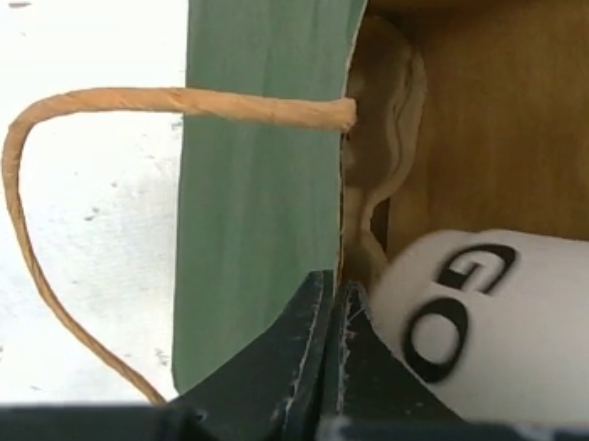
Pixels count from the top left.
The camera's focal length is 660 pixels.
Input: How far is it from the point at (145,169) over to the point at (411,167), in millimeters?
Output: 171
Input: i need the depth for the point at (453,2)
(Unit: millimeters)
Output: 288
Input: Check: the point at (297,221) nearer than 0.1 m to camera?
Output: nope
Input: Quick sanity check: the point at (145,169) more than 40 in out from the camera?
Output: nope
